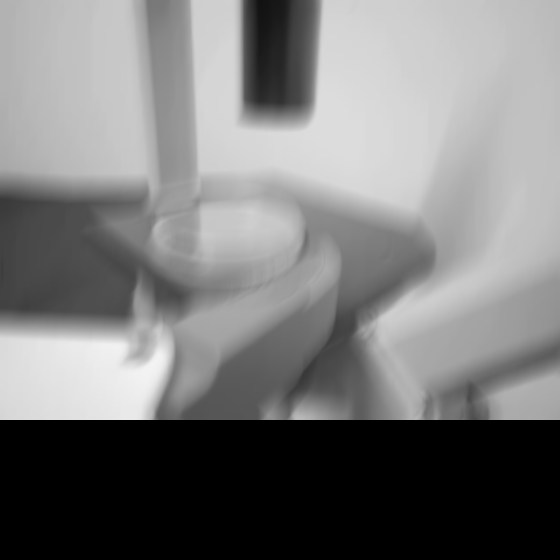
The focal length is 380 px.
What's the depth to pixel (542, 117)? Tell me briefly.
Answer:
Pixel (542, 117) sits about 37.8 cm away.
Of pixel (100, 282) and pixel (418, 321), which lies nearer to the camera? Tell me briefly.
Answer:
Pixel (418, 321), it seems.
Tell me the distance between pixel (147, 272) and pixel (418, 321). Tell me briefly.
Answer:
Best guess: 13.6 cm.
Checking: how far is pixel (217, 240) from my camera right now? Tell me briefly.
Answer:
Roughly 22.0 cm.
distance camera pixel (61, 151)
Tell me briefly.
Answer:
Close to 69.9 cm.
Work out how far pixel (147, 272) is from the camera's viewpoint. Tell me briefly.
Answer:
It's 20.3 cm away.
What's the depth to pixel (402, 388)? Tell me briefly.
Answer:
I'd estimate 17.0 cm.
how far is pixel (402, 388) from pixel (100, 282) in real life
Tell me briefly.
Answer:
Straight line: 36.6 cm.
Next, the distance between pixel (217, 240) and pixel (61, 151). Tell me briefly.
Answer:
60.9 cm or so.
